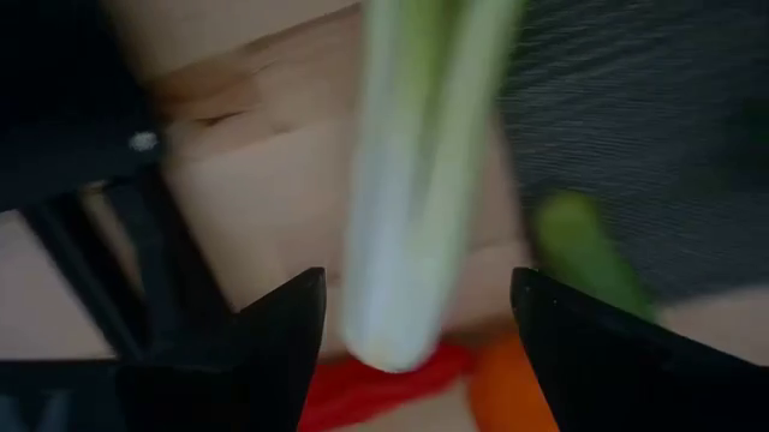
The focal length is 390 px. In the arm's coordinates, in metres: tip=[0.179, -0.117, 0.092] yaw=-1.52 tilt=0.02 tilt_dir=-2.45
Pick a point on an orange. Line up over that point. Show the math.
Orange: pixel (508, 403)
Where the gripper would land: (409, 208)
Error right in the picture ≈ 0.051 m
Error up in the picture ≈ -0.099 m
Picture right, in the arm's axes = (cos(yaw), sin(yaw)) = (cos(-1.52), sin(-1.52)) = (0.051, -0.999)
Picture up, in the arm's axes = (-sin(yaw), cos(yaw)) = (0.999, 0.051)
Move = error right × picture right + error up × picture up = 0.051 × (0.051, -0.999) + (-0.099) × (0.999, 0.051) = (-0.096, -0.056) m
Goal = tip + move = (0.179, -0.117) + (-0.096, -0.056) = (0.083, -0.173) m
Distance to move = √((-0.096)² + (-0.056)²) = 0.111 m
Lined up already (within 0.02 m)? 0.111 ≥ 0.02, so no
